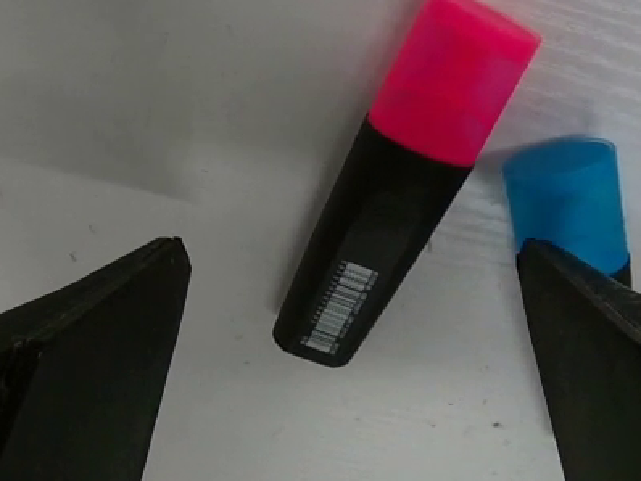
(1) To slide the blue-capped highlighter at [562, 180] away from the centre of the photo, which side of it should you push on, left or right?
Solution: left
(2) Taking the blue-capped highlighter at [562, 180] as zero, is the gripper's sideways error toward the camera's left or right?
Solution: left
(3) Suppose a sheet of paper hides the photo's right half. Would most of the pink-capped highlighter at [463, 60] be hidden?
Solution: yes
